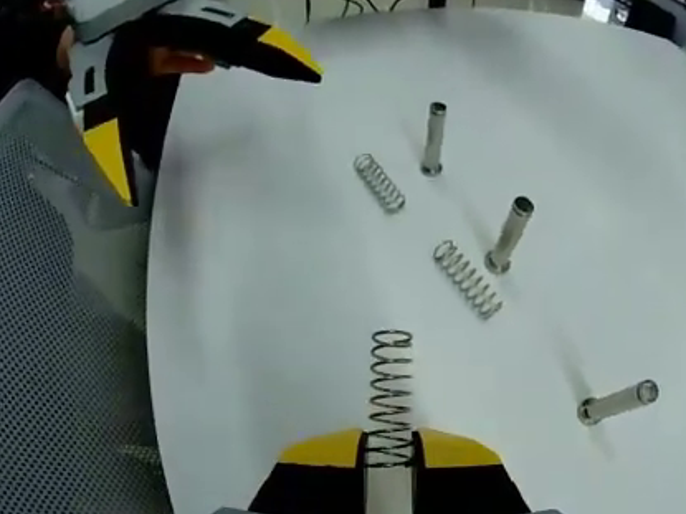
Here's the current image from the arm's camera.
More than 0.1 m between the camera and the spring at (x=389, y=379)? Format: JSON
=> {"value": true}
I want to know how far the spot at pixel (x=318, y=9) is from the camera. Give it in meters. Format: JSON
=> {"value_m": 0.837}
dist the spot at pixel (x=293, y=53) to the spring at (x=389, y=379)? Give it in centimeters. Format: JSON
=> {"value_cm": 19.8}
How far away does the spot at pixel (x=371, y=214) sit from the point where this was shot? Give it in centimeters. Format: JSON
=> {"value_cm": 23.9}
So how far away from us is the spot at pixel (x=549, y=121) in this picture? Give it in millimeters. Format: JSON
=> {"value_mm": 286}
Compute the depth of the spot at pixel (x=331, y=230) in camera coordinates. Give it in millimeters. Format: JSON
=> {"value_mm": 235}
